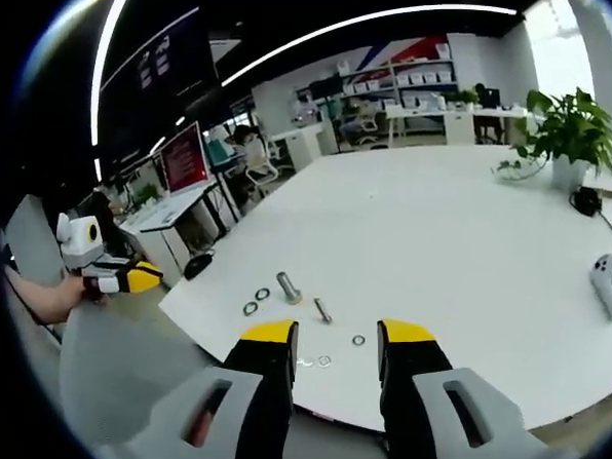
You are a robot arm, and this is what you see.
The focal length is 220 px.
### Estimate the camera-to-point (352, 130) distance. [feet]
14.6 feet

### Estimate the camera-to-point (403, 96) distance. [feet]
13.2 feet

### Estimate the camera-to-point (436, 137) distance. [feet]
12.2 feet

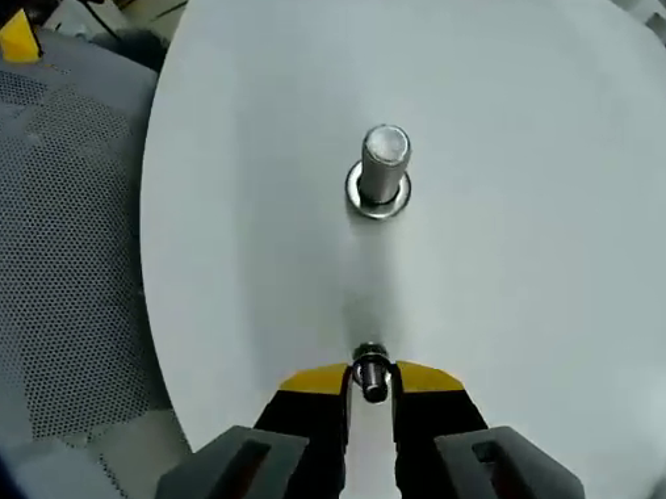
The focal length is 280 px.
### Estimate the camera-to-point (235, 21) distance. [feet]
0.7 feet

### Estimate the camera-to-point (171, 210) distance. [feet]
0.6 feet

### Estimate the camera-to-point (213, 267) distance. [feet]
0.6 feet

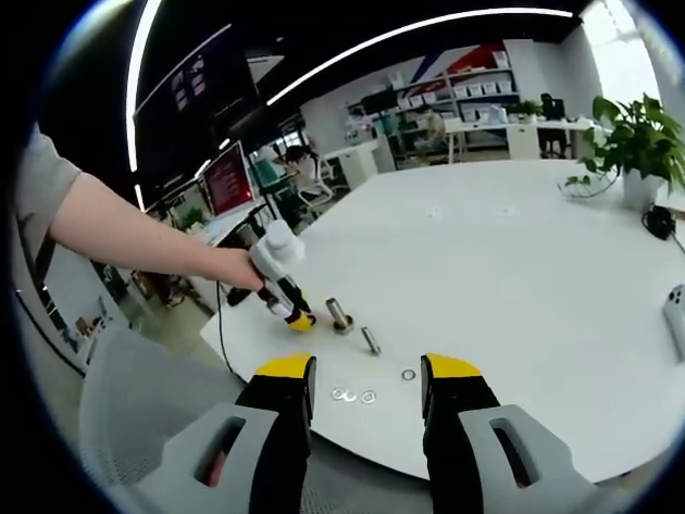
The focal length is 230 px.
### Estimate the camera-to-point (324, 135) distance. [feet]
19.0 feet

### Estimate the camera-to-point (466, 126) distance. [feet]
7.2 feet

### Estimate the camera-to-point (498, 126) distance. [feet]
6.5 feet

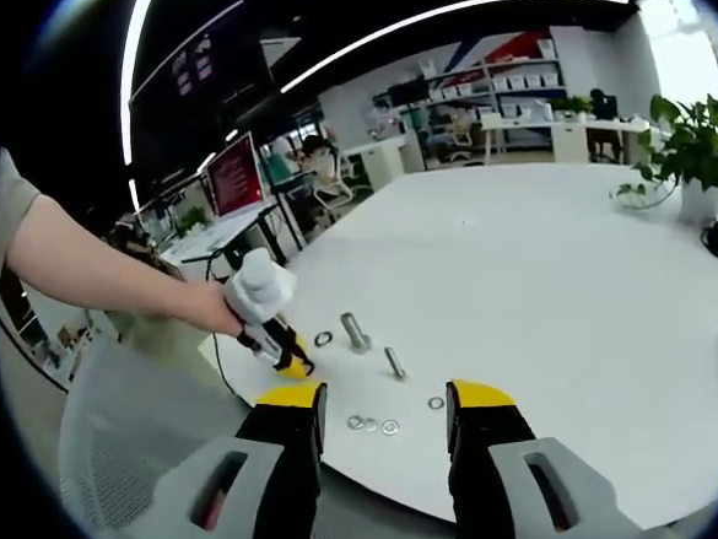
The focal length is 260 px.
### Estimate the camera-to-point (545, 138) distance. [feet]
11.2 feet

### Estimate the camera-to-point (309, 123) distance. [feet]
18.0 feet

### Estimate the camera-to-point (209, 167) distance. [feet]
2.9 feet

